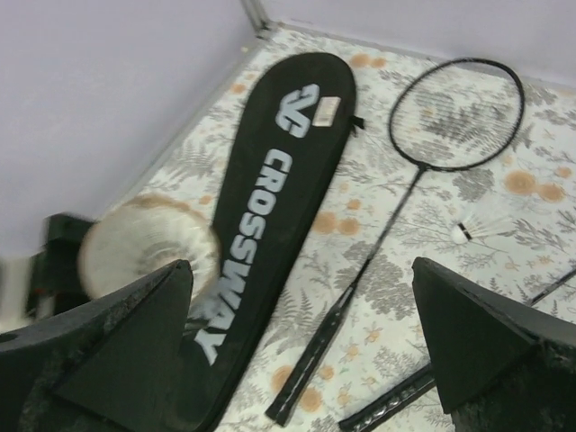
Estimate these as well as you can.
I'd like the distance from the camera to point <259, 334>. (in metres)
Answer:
0.559
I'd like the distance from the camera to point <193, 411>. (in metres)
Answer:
0.522
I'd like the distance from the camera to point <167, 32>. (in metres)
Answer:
0.797
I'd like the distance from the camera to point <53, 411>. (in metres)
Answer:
0.070
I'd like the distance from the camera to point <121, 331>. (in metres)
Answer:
0.093
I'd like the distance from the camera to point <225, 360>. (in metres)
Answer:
0.546
